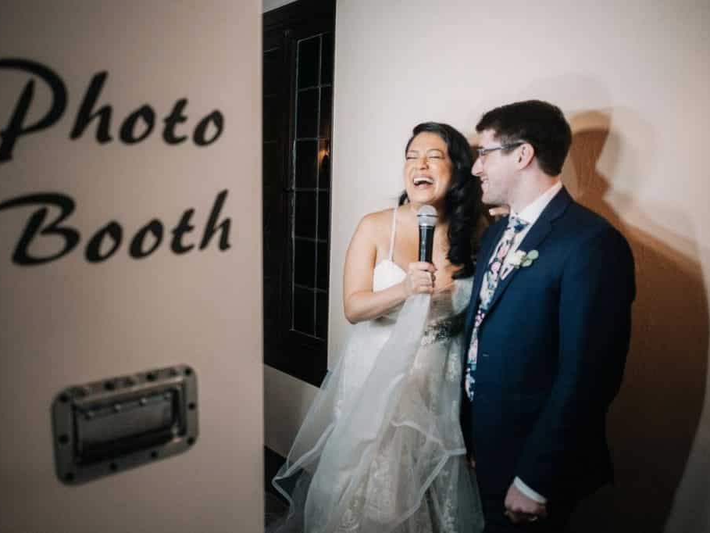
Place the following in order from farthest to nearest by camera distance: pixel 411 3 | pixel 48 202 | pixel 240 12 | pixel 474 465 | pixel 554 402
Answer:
pixel 411 3 > pixel 474 465 > pixel 554 402 > pixel 240 12 > pixel 48 202

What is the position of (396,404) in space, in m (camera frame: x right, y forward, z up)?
(0.17, 1.75, -0.56)

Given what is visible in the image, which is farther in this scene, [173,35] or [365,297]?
[365,297]

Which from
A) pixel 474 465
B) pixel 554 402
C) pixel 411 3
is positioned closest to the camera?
pixel 554 402

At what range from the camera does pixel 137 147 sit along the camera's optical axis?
0.69 metres

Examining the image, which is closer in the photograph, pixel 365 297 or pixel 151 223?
pixel 151 223

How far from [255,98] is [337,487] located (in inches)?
63.0

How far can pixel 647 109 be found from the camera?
1.68 meters

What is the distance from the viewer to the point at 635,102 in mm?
1710

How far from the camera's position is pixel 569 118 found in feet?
6.19

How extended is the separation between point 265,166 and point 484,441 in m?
2.91

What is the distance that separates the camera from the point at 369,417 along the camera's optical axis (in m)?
1.75

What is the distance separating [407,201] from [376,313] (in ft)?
2.46

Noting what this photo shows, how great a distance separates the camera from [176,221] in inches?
29.0

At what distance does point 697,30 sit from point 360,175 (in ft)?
5.96

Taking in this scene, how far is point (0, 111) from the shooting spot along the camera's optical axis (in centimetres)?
59

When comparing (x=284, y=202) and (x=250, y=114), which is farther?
(x=284, y=202)

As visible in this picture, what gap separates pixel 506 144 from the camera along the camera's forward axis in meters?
1.59

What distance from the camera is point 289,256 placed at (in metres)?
3.61

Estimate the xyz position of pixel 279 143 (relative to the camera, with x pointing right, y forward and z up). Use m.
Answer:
(-0.62, 3.49, 1.01)

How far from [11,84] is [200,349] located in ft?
1.61

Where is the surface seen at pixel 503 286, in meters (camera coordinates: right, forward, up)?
(0.52, 1.50, -0.07)

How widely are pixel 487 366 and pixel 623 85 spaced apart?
49.8 inches
